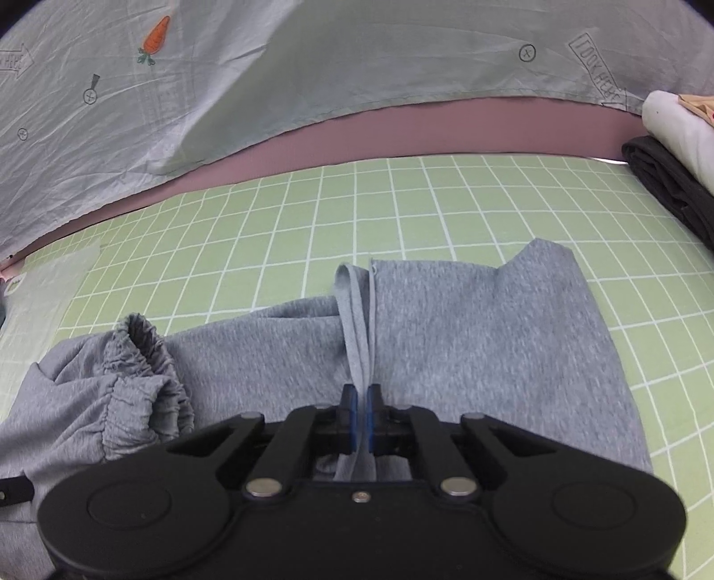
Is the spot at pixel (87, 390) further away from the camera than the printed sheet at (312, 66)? No
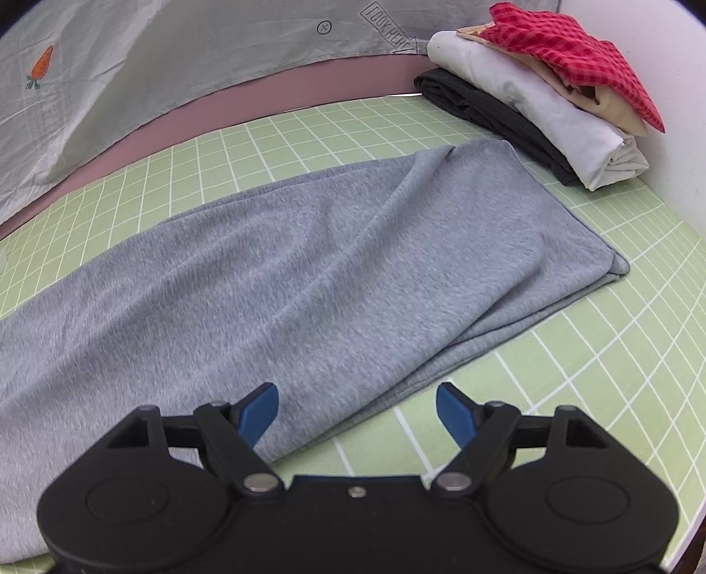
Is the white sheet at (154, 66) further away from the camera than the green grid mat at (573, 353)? Yes
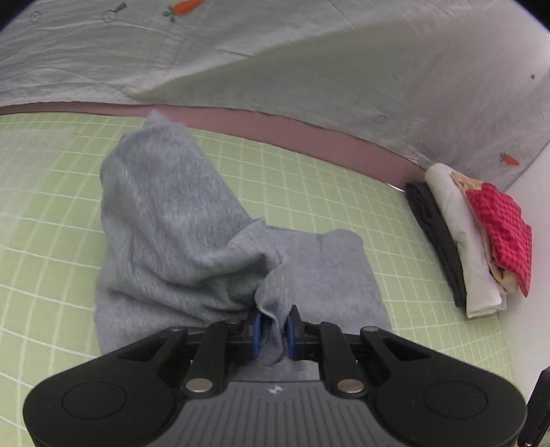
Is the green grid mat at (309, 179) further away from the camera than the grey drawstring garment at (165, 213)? Yes
